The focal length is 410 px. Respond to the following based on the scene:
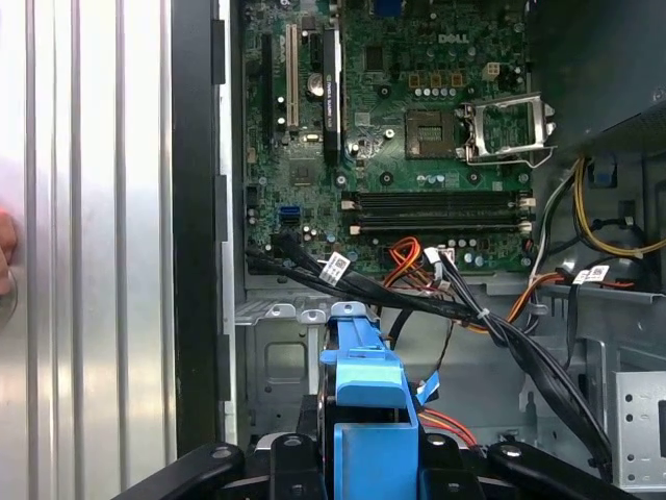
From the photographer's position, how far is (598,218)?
0.363m

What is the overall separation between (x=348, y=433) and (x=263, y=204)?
10.47 inches

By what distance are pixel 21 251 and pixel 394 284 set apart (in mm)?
328

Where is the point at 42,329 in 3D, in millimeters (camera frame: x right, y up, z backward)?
(-256, -67, -363)

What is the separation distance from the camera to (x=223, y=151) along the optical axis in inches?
7.84

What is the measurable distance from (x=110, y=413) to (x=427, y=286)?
0.296 meters

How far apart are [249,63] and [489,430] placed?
383 millimetres

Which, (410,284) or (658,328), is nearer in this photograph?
(658,328)

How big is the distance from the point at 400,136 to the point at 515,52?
12.7cm

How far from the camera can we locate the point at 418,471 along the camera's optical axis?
103 mm

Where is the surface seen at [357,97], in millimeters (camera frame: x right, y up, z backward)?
(23, 135, -354)

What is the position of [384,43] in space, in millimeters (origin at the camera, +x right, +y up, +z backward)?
(47, 183, -355)

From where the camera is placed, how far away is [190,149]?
19.2 cm

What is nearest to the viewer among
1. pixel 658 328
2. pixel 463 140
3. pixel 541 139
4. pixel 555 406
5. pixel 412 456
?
pixel 412 456

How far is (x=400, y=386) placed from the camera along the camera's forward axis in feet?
0.359

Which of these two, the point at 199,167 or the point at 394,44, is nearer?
the point at 199,167

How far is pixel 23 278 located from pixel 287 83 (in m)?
0.289

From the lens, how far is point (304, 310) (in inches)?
8.21

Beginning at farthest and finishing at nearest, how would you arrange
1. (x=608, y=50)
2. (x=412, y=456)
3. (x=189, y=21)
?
1. (x=608, y=50)
2. (x=189, y=21)
3. (x=412, y=456)

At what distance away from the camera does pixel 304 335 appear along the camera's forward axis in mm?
362

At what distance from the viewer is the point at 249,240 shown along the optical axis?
1.122 ft

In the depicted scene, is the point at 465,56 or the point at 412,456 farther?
the point at 465,56

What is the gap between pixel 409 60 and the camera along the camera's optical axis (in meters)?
0.355
